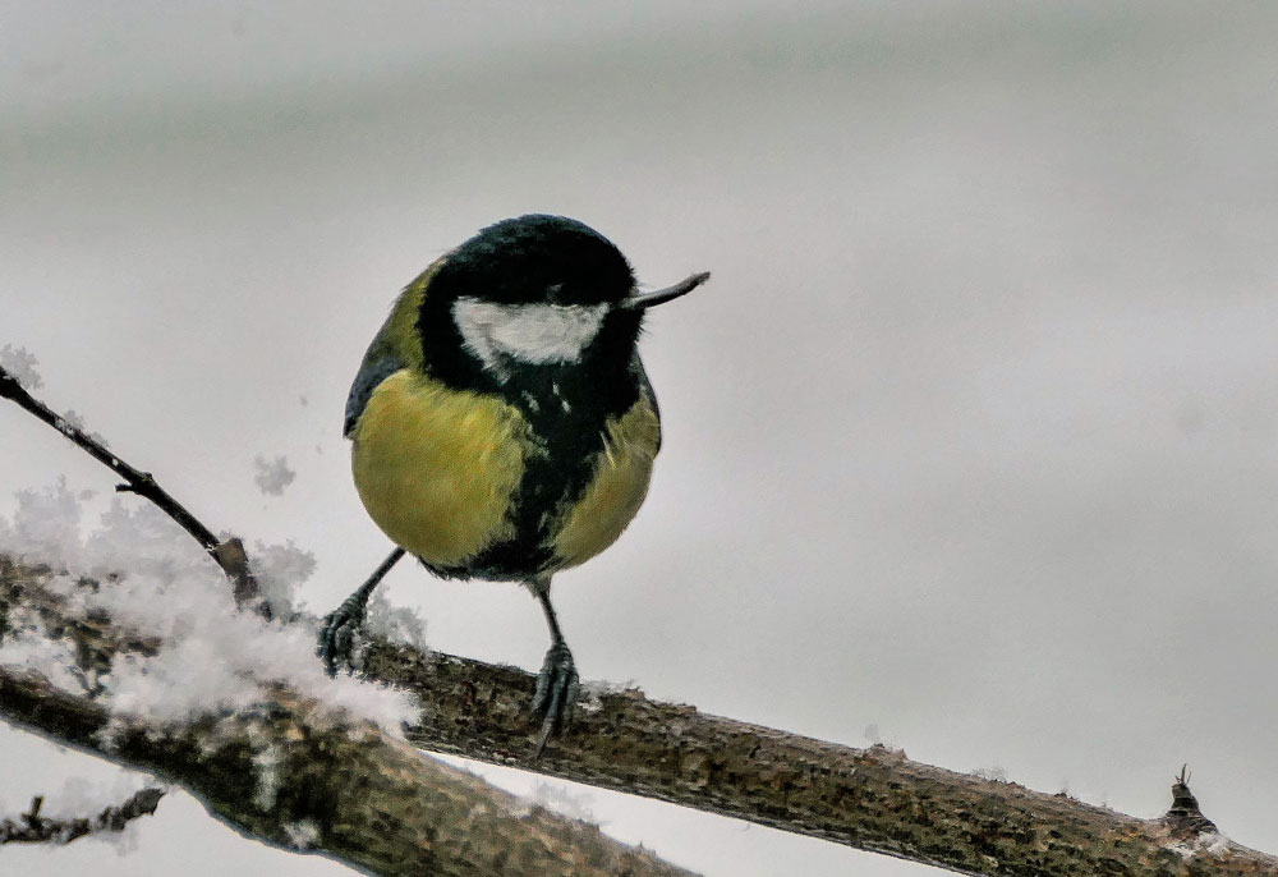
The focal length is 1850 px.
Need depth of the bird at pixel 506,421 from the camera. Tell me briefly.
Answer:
Somewhere near 33.3 cm.
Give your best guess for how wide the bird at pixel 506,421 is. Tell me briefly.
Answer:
About 5.7 cm across.
